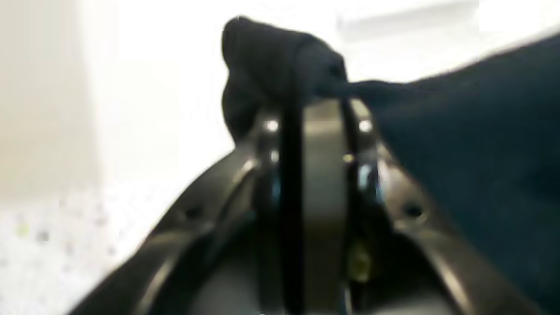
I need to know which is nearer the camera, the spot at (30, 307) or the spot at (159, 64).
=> the spot at (30, 307)
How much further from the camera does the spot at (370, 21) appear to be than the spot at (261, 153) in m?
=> about 0.584 meters
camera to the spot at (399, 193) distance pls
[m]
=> about 0.090 meters
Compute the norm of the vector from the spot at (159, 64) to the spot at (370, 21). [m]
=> about 0.282 meters
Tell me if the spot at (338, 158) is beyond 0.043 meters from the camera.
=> yes
